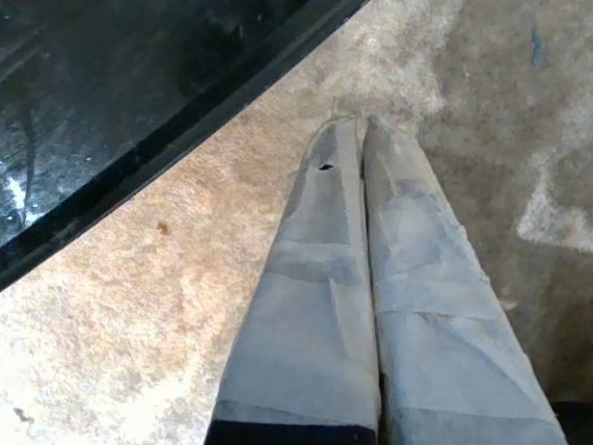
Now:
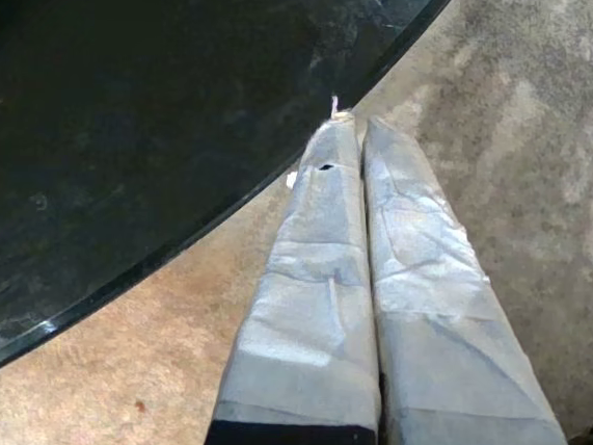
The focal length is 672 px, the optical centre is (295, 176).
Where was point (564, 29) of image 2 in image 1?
out of view
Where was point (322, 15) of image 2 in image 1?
out of view
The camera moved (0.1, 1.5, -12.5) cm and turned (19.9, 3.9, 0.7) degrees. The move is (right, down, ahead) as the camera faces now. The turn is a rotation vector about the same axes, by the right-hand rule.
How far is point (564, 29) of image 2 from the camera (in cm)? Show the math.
Same point in image 1: out of view, so can't triangulate
Depth by eye ~ 70.3 cm
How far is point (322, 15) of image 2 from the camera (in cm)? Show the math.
Same point in image 1: out of view, so can't triangulate
Depth by eye ~ 21.9 cm
